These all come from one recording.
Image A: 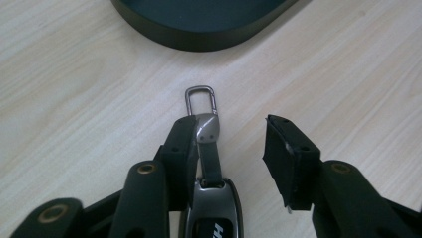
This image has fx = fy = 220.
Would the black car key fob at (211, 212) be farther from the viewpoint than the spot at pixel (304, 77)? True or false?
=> False.
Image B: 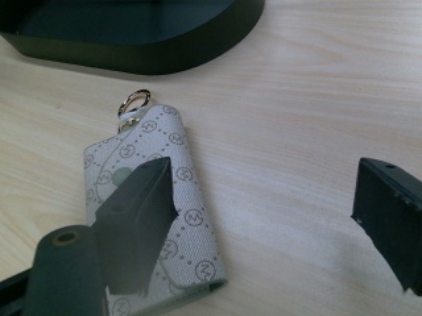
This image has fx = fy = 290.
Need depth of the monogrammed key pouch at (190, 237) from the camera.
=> 12.6 cm.
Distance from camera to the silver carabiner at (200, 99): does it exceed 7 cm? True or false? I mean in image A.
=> True.
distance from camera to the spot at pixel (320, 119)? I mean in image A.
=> 17.0 cm.
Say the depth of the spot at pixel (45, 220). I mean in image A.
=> 5.1 cm.
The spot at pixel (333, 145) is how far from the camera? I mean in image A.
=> 16.8 cm.
